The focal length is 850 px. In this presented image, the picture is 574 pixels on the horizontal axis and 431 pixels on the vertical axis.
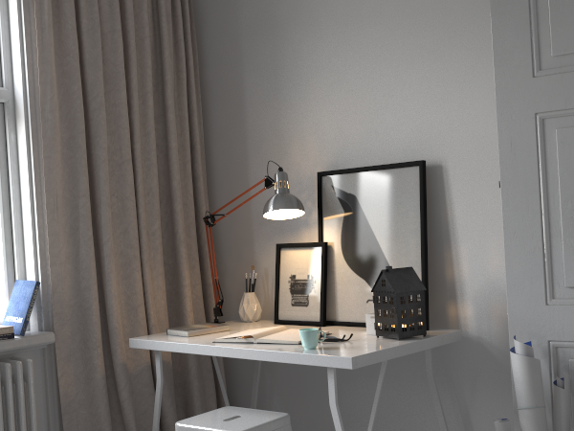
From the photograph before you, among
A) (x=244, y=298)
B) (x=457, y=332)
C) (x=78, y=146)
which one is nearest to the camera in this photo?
(x=457, y=332)

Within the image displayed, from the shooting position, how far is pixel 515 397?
2812mm

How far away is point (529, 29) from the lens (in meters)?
2.76

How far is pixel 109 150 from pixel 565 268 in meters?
1.84

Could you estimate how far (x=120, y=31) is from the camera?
354 cm

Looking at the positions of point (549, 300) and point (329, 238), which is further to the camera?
point (329, 238)

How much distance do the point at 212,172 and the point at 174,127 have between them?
32cm

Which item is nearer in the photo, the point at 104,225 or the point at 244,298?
the point at 104,225

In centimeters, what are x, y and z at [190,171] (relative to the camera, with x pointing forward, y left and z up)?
(381, 43, 20)

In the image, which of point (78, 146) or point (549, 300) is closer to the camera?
point (549, 300)

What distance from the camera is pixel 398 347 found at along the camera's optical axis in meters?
2.77

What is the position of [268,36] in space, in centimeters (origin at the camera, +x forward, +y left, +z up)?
(367, 8, 77)

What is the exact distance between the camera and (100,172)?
3.40 metres

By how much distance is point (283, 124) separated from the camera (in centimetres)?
363

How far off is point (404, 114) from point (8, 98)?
157 centimetres

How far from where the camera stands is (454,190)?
122 inches

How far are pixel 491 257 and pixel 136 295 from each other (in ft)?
4.73

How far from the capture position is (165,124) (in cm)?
377

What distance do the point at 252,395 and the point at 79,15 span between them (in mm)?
1765

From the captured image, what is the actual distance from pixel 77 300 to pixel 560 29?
79.5 inches

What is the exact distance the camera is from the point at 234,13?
3.80 meters

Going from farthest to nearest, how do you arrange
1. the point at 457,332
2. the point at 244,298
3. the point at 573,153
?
the point at 244,298, the point at 457,332, the point at 573,153

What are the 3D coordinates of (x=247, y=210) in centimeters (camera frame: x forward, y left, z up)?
(379, 18, 2)
